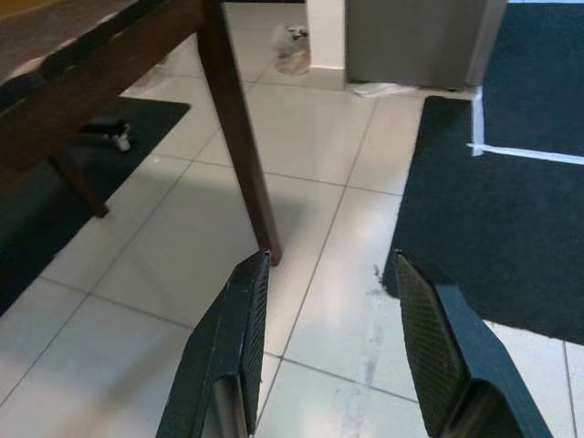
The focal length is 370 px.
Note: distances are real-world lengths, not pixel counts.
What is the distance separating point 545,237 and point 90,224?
1.224m

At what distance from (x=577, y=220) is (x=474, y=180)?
9.98 inches

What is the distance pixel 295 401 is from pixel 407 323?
68.5cm

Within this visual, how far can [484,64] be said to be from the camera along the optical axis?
1237 mm

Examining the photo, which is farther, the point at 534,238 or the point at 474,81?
the point at 474,81

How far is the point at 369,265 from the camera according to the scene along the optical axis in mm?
886

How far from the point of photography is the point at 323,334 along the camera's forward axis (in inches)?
30.96

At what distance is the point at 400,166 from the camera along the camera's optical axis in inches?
43.35

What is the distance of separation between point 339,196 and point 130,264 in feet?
1.961

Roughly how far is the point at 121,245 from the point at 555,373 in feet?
3.411

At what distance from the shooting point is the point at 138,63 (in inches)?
15.32

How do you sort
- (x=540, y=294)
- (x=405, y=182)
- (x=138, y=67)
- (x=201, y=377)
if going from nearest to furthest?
(x=201, y=377) < (x=138, y=67) < (x=540, y=294) < (x=405, y=182)

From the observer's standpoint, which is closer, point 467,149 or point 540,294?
point 540,294

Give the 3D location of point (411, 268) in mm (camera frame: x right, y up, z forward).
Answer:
(31, -14, 96)

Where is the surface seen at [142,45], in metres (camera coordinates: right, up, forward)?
(-0.157, 0.178, 0.386)

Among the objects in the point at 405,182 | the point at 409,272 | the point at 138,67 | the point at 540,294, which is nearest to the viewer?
the point at 409,272

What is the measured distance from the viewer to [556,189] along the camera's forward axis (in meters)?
0.966

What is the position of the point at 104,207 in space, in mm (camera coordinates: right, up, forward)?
(-570, 22, 1116)

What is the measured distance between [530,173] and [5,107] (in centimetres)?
114.5

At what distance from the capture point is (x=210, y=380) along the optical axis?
65 mm

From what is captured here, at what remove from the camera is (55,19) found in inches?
14.14

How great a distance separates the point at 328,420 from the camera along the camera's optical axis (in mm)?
674

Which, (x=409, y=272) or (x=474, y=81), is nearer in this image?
(x=409, y=272)
